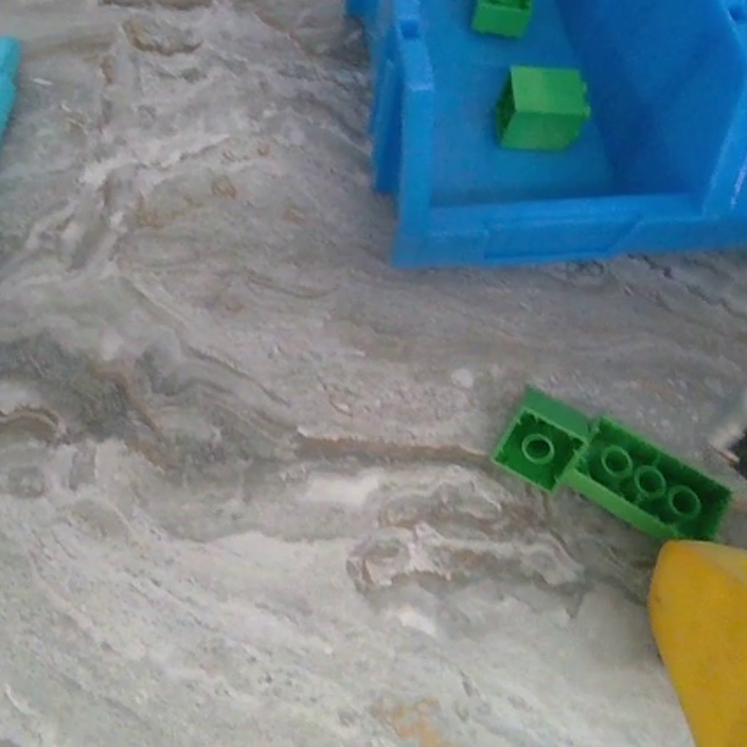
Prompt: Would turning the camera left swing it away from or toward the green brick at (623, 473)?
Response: away from

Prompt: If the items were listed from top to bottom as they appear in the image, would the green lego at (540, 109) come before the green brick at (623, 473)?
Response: yes

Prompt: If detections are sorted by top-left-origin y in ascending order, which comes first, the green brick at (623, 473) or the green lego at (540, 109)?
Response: the green lego

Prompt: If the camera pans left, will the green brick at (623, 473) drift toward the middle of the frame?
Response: no

